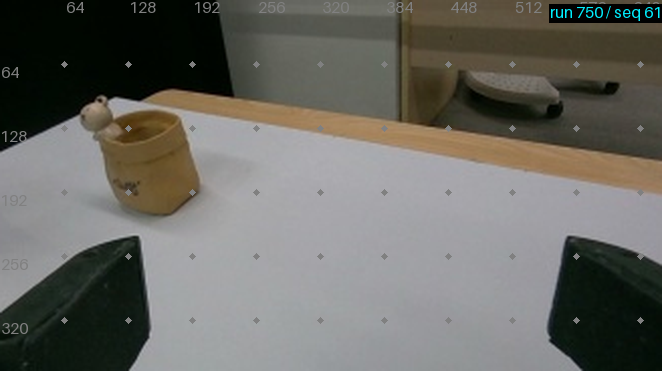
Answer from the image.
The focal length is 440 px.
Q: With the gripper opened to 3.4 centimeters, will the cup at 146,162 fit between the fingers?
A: No
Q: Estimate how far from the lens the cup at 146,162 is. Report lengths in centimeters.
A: Roughly 37.3 centimeters
